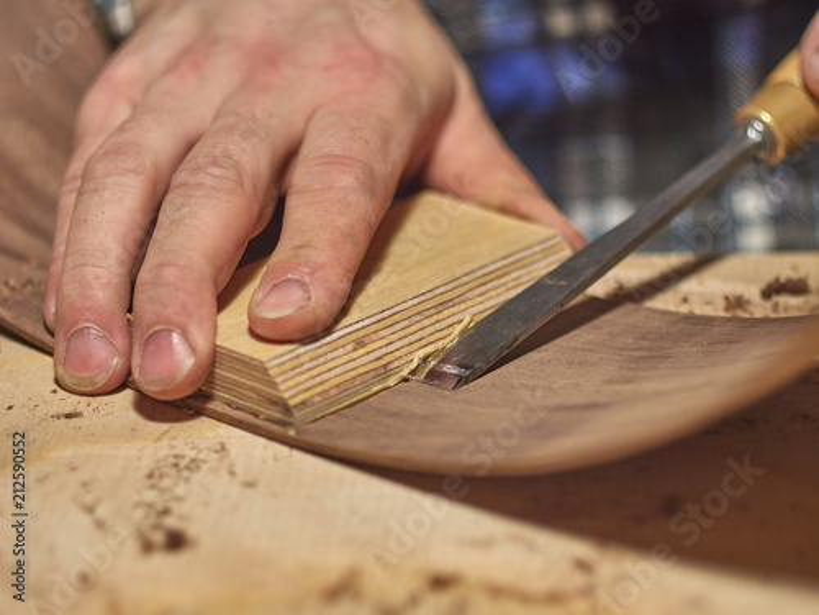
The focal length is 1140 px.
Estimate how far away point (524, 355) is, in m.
0.239
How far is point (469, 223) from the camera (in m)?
0.281
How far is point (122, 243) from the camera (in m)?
0.244
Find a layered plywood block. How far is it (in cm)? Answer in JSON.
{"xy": [382, 310], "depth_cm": 23.5}
